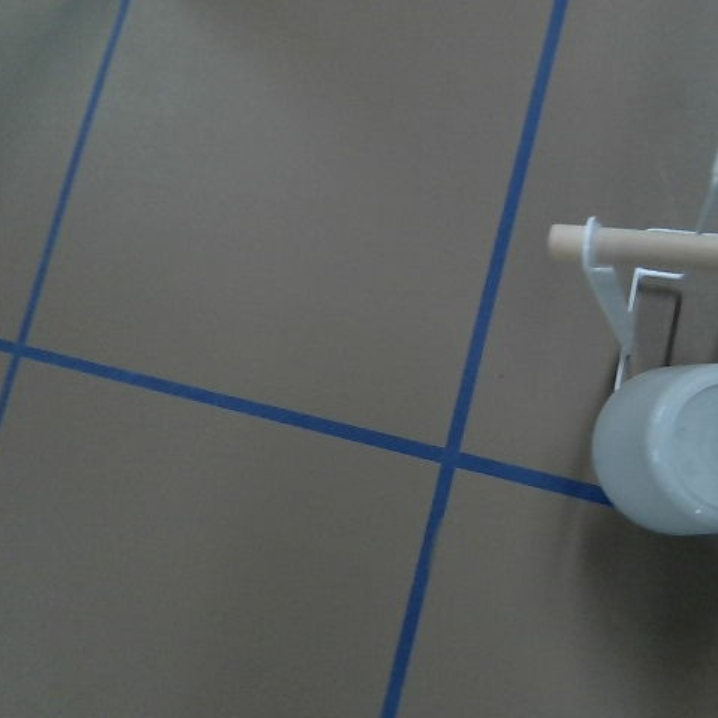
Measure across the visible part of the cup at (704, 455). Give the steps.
Physical size ~ 5.8 cm
Edges: (697, 365), (710, 533)
Apparent size = sqrt((710 - 697)**2 + (533 - 365)**2) = 169 px
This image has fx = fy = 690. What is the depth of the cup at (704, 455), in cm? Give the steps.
Distance = focal length * physical size / apparent size = 690 * 5.8 / 169 = 23.7 cm
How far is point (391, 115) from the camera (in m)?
0.495
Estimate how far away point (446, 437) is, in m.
0.435
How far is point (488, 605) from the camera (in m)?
0.406
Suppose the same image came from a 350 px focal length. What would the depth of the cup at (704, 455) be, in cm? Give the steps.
Distance = focal length * physical size / apparent size = 350 * 5.8 / 169 = 12.0 cm
